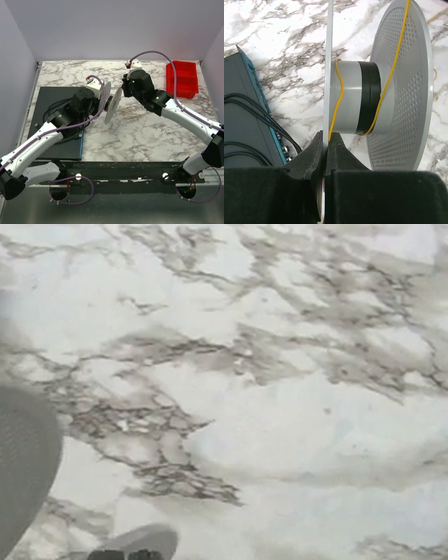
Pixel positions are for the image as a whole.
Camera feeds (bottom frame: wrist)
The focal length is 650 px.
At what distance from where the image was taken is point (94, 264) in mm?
471

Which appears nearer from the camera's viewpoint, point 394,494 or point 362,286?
point 394,494

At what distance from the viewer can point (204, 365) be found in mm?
438

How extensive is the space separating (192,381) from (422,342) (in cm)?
15.0

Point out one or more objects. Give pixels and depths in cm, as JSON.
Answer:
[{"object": "desk", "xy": [365, 413], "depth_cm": 42.4}]

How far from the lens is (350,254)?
18.56 inches

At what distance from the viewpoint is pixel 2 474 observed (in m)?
0.220

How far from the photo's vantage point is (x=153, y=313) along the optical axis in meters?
0.454

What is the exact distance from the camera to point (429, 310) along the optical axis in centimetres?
45.3

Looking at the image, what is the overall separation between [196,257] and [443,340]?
0.174 meters

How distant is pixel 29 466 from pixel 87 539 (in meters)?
0.170

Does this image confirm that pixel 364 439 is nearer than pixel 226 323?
Yes

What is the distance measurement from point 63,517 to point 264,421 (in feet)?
0.463

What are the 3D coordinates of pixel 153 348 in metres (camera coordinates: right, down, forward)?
(-0.048, -0.028, 0.444)

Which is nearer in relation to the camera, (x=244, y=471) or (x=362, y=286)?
(x=244, y=471)

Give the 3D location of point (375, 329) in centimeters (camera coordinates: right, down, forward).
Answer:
(9.8, -4.0, 44.8)

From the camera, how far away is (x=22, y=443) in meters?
0.224

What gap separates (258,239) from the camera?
0.477 metres
